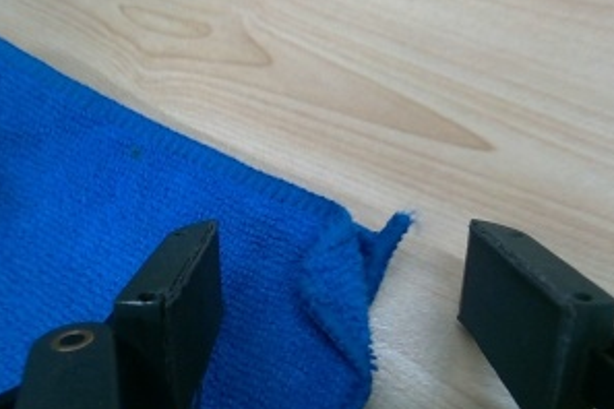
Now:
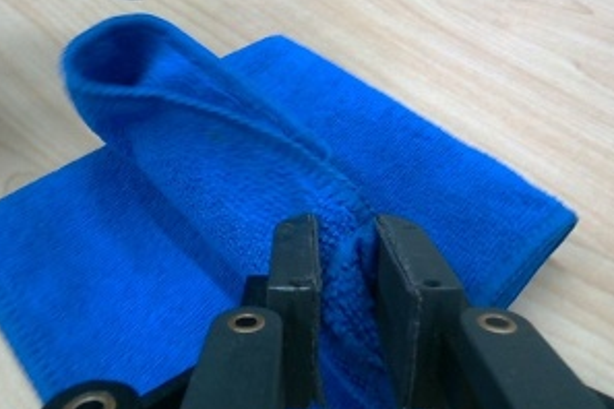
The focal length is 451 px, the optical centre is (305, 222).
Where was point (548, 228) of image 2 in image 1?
moved
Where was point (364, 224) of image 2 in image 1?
moved
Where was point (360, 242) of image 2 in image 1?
moved
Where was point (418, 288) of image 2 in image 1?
on the gripper
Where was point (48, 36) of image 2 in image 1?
out of view
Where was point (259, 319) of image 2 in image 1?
on the gripper
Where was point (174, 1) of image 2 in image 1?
out of view
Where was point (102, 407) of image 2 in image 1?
on the gripper
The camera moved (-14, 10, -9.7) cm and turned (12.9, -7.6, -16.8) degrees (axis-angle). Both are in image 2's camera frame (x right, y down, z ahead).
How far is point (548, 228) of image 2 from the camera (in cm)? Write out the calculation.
Match in image 1: it moved, so can't triangulate
Depth ~ 12.9 cm
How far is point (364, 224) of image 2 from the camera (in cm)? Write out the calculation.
Match in image 1: it moved, so can't triangulate
Depth ~ 10.1 cm
